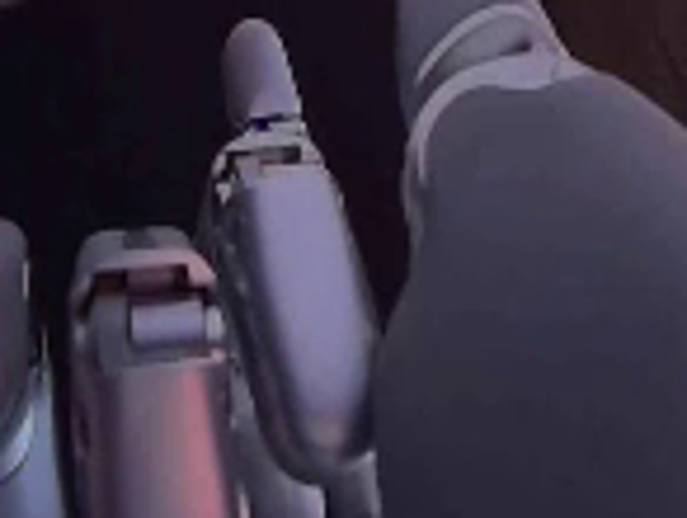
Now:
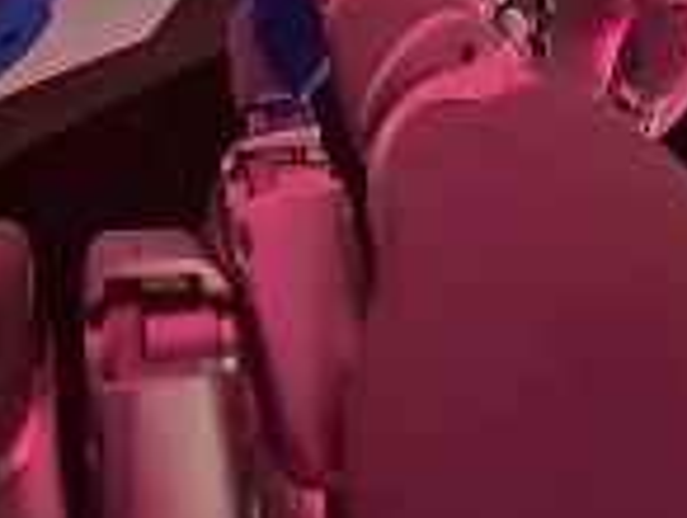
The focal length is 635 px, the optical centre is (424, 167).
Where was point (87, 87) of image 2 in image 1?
out of view
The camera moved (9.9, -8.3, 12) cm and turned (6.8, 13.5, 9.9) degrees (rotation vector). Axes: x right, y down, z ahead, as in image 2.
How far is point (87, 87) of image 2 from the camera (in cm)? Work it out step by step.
In image 1: out of view, so can't triangulate
Depth ~ 32.2 cm
